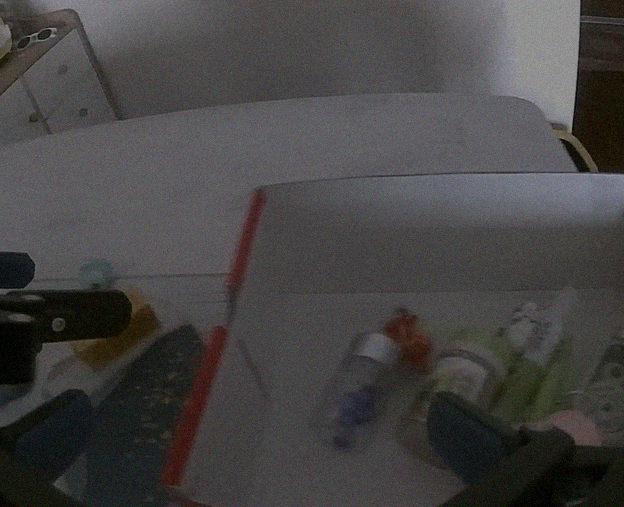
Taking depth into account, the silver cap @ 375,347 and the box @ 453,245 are 0.094 meters apart.
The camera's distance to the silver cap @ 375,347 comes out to 0.325 meters.
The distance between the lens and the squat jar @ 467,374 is 0.288 meters.
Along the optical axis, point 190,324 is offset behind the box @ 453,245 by 0.056 meters.
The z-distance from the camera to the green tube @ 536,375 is 0.299 meters.
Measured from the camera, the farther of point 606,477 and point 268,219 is point 268,219.
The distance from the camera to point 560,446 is 0.081 meters.
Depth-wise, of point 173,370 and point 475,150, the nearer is point 173,370.
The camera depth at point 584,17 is 2.330 meters.
